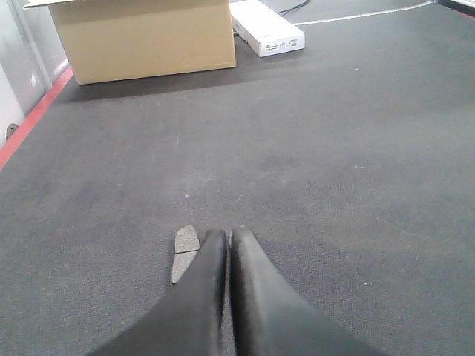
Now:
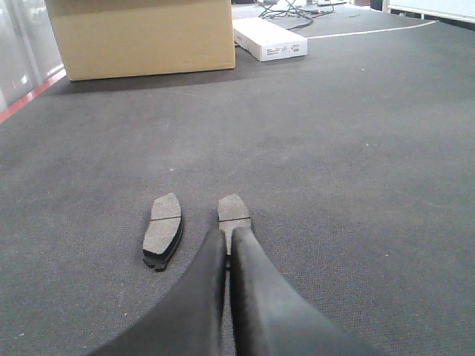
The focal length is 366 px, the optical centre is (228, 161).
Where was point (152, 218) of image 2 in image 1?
[176, 251]
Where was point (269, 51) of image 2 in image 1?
[267, 47]
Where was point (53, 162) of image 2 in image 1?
[82, 187]
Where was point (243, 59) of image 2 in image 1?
[243, 53]
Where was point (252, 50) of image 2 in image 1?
[251, 43]
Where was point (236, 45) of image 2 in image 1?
[235, 36]
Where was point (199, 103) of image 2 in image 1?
[204, 114]
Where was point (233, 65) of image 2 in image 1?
[233, 64]
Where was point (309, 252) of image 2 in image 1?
[304, 281]
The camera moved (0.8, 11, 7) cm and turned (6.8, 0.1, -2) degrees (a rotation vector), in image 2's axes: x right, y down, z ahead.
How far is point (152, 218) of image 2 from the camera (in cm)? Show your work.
Match in image 1: (176, 251)
Lens distortion: small
Without the rotation = (176, 251) rotated by (-6.8, -0.1, 2) degrees = (169, 297)
Parallax in y = 297 − 218 = 79 px
Pixels from centre = 297 − 161 = 136 px
Depth = (focal length × move down − pixels from centre × move ahead) ÷ parallax = (366 × 11 − 136 × 7) ÷ 79 = (4026 − 952) ÷ 79 = 3074 ÷ 79 = 38.9 cm
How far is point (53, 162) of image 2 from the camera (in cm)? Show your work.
Match in image 1: (82, 187)
Lens distortion: small
Without the rotation = (82, 187) rotated by (-6.8, -0.1, 2) degrees = (77, 226)
Parallax in y = 226 − 162 = 64 px
Pixels from centre = 226 − 161 = 65 px
Depth = (focal length × move down − pixels from centre × move ahead) ÷ parallax = (366 × 11 − 65 × 7) ÷ 64 = (4026 − 455) ÷ 64 = 3571 ÷ 64 = 55.8 cm
